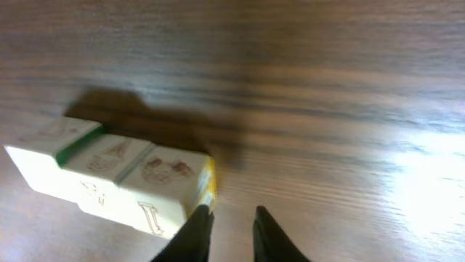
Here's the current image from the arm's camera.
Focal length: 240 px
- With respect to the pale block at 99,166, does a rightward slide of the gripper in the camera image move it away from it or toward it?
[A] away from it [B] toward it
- [A]
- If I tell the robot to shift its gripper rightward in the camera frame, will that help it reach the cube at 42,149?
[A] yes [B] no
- [B]
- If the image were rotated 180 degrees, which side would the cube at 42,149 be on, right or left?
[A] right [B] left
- [A]
